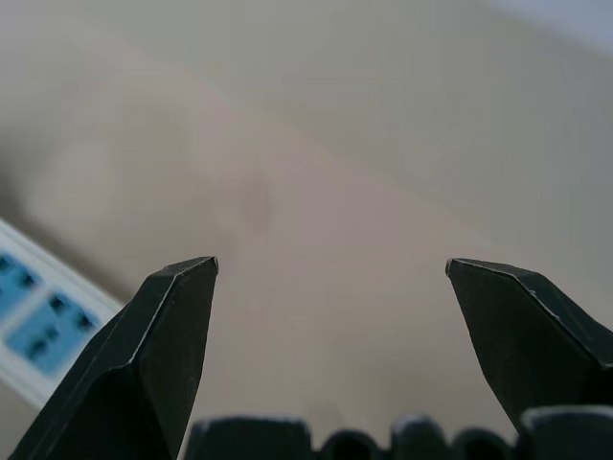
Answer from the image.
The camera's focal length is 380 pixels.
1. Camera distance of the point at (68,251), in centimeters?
roughly 24.4 centimeters
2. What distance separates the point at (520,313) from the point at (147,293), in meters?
roughly 0.073 meters
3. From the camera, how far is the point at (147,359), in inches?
roughly 2.4 inches
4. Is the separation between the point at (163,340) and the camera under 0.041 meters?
no
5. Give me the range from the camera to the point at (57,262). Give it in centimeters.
roughly 23.0 centimeters
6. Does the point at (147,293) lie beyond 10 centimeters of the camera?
no
